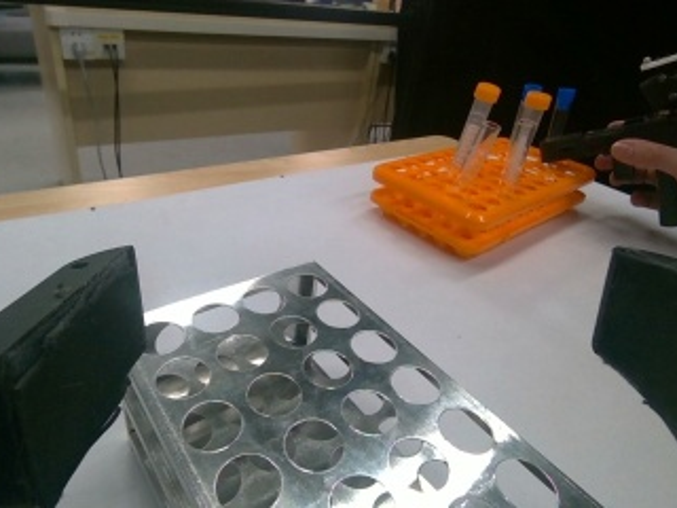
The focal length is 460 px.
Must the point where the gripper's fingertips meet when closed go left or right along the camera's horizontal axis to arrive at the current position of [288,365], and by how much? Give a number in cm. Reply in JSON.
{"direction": "left", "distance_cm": 2.4}

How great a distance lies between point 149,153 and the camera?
6.770 feet

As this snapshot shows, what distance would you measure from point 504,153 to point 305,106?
56.09 inches

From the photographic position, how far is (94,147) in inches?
57.66

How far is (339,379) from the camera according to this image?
0.168 metres

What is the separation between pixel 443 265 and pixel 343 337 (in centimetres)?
22.5

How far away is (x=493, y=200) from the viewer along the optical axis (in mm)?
411

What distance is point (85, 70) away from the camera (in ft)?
4.402

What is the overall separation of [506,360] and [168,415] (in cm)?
22.8

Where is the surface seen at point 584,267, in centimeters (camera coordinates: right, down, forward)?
(22.3, 1.2, 42.4)

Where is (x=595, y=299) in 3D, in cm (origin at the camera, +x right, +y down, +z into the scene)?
(20.9, 3.7, 38.1)

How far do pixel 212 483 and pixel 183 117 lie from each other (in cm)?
163.5

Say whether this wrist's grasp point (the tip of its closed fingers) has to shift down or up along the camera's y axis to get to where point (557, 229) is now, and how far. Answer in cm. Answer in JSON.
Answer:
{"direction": "up", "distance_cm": 2.7}

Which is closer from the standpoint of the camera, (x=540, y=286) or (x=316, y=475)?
(x=316, y=475)

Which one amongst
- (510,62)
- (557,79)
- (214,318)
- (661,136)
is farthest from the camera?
(510,62)

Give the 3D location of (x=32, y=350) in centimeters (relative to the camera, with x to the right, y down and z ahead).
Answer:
(-4.0, 1.3, 5.8)

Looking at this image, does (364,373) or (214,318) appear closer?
(364,373)

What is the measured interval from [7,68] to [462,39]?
149.45 inches

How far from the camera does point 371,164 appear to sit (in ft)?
1.929

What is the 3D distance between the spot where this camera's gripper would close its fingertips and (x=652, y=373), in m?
0.061

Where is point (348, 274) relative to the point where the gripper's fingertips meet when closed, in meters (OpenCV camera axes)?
(0.002, 0.014, 0.254)

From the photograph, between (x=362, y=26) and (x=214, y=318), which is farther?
(x=362, y=26)

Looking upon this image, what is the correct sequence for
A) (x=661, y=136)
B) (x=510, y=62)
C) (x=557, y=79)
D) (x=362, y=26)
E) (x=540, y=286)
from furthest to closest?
(x=362, y=26), (x=510, y=62), (x=557, y=79), (x=661, y=136), (x=540, y=286)

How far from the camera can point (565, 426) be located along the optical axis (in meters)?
0.263

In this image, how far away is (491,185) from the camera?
0.438m

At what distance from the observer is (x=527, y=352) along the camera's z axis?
12.32 inches

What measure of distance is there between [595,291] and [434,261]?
0.441ft
